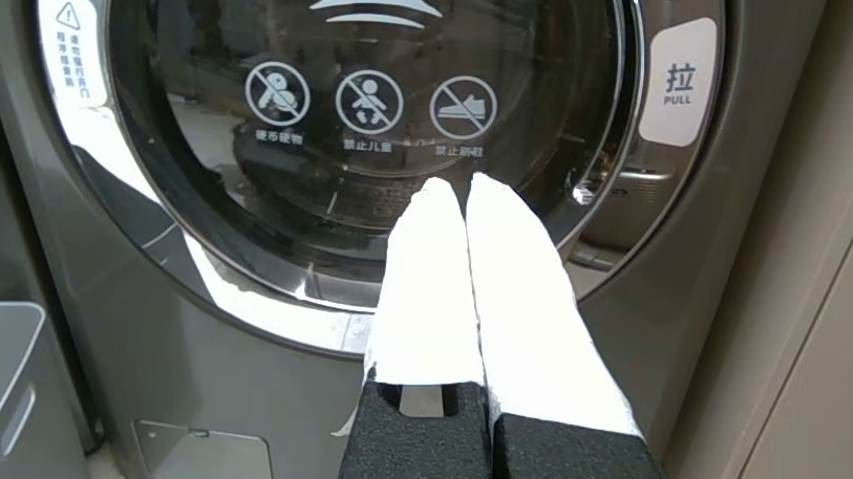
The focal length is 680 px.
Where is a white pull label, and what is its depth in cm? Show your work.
Position in the image: (685, 43)
Edges: (670, 145), (688, 22)
Size in pixels = √((688 − 670)² + (145 − 22)²) = 124 px
True size ≈ 9.5 cm
Depth = focal length × true size / size in pixels = 680 × 9.5 / 124 = 52.1 cm
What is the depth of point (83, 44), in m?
0.53
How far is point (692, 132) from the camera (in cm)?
53.4
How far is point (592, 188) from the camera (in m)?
0.57
